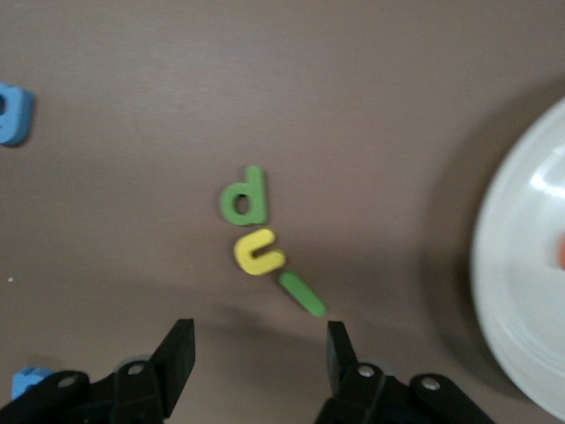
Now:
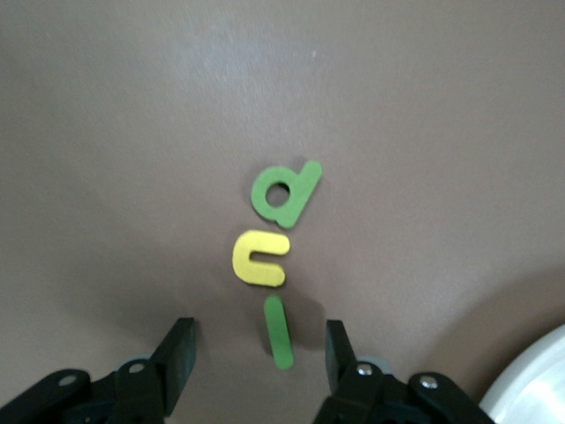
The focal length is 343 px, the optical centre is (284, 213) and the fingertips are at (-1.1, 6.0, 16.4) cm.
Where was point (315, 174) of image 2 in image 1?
[257, 175]
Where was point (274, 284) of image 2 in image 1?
[280, 266]
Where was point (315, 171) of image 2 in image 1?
[256, 173]
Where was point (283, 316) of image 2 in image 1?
[299, 282]
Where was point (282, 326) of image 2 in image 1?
[304, 288]
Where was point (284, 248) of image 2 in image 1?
[271, 237]
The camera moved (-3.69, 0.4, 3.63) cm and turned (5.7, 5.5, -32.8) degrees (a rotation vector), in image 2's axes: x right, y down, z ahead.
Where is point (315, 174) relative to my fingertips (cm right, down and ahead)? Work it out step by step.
Same point in image 1: (257, 175)
Lens distortion: small
With the camera's turn undone = (257, 175) rotated by (-5.7, -5.5, 32.8) degrees = (241, 190)
Disparity in x = 241 - 315 = -74 px
Pixels from centre = 241 - 284 = -43 px
Depth = (focal length * move right - pixels from centre * move ahead) / disparity = (343 * (-3.69) - (-43) * 3.63) / (-74) = (-1265.67 - (-156.09)) / (-74) = -1109.58 / (-74) = 15.0 cm
Right of the camera = (x - centre x) * depth / focal length = (315 - 284) * 15.0 / 343 = 1.4 cm
Down from the camera = (y - centre y) * depth / focal length = (174 - 213) * 15.0 / 343 = -1.7 cm
From the fingertips = (right, down, depth) - fingertips = (1.4, -1.7, 15.0) - (-1.1, 6.0, 16.4) = (2.5, -7.7, -1.4) cm
If I closed now, would that point be between the fingertips? no
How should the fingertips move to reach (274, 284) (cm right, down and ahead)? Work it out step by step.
Same point in image 1: (280, 266)
Lens distortion: small
With the camera's turn undone = (280, 266) rotated by (-5.7, -5.5, 32.8) degrees = (210, 280)
Disparity in x = 210 - 274 = -64 px
Pixels from centre = 210 - 284 = -74 px
Depth = (focal length * move right - pixels from centre * move ahead) / disparity = (343 * (-3.69) - (-74) * 3.63) / (-64) = (-1265.67 - (-268.62)) / (-64) = -997.05 / (-64) = 15.6 cm
Right of the camera = (x - centre x) * depth / focal length = (274 - 284) * 15.6 / 343 = -0.5 cm
Down from the camera = (y - centre y) * depth / focal length = (284 - 213) * 15.6 / 343 = 3.2 cm
From the fingertips = (right, down, depth) - fingertips = (-0.5, 3.2, 15.6) - (-1.1, 6.0, 16.4) = (0.6, -2.8, -0.8) cm
If I closed now, would that point be between the fingertips? no
